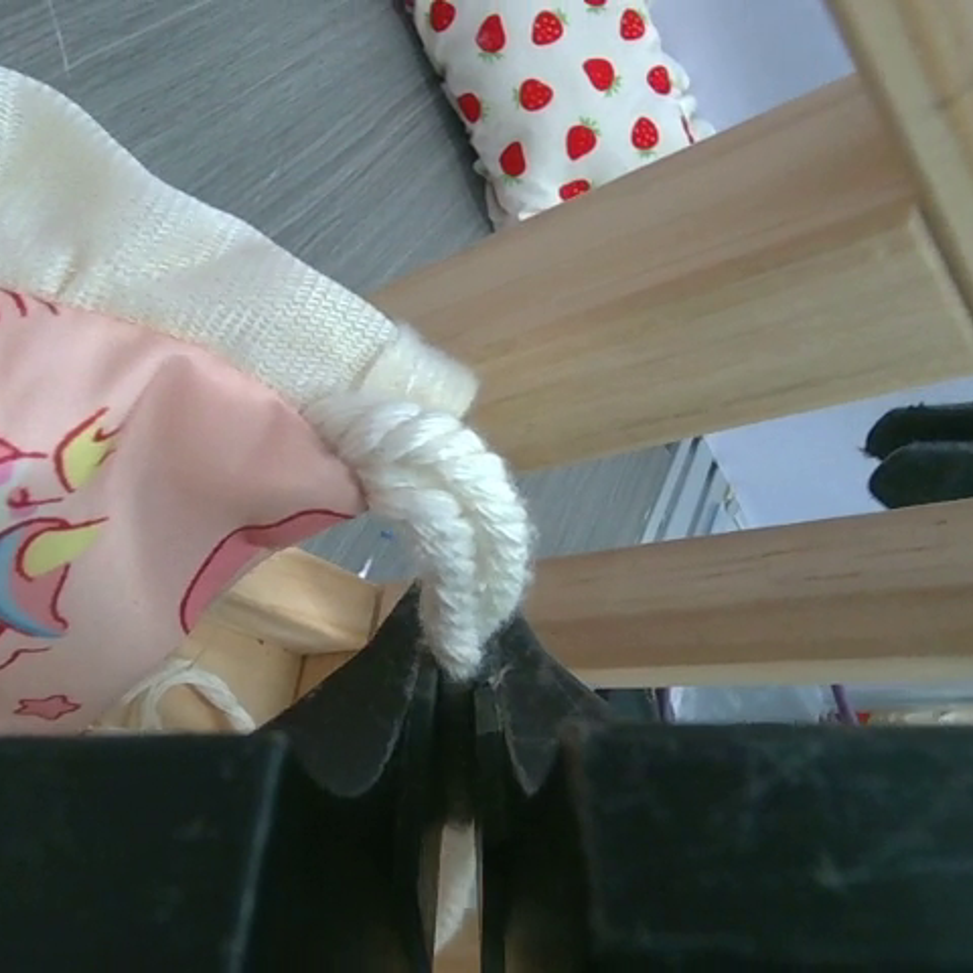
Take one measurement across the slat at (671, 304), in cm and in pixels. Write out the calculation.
True size ≈ 2.7 cm
Edges: (617, 181), (725, 426)
Size in the image = √((725 - 617)² + (426 - 181)²) = 268 px
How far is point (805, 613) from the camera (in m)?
0.145
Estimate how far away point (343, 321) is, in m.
0.078
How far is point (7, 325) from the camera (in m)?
0.065
